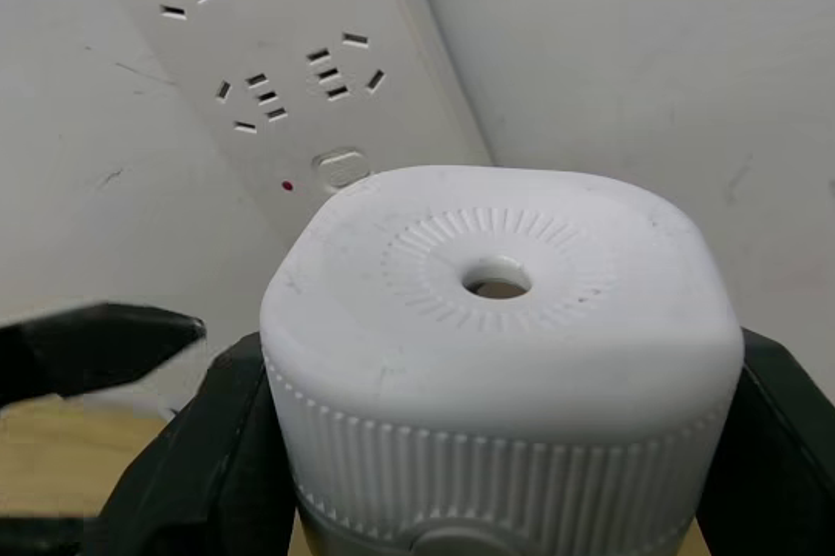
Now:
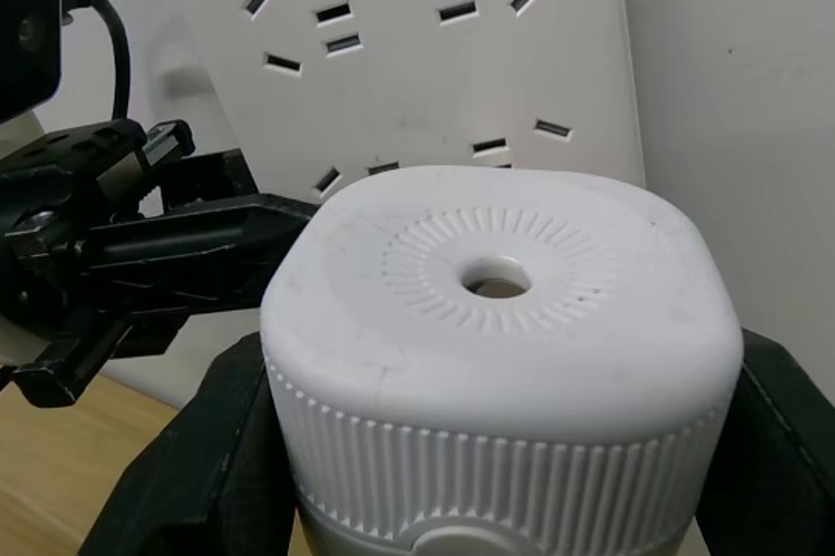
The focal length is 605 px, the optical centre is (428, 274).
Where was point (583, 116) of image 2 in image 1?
[388, 16]
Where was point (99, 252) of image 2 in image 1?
moved
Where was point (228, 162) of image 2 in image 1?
moved
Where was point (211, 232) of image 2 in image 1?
moved
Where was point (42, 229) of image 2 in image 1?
moved
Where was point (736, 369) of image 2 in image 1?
on the gripper
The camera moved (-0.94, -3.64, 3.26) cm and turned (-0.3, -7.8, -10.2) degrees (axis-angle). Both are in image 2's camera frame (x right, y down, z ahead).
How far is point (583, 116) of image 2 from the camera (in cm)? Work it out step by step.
In image 1: (388, 16)
Lens distortion: small
With the camera's turn undone = (388, 16) rotated by (0.3, 7.8, 10.2) degrees = (517, 15)
Disparity in y = 15 - 116 = -101 px
Pixels from centre = 15 - 274 = -259 px
Depth = (focal length * move down - pixels from centre * move ahead) / disparity = (605 * (-3.64) - (-259) * 3.26) / (-101) = (-2202.2 - (-844.34)) / (-101) = -1357.86 / (-101) = 13.4 cm
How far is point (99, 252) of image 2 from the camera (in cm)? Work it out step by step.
In image 1: it moved, so can't triangulate
Estimated depth ≈ 14.3 cm
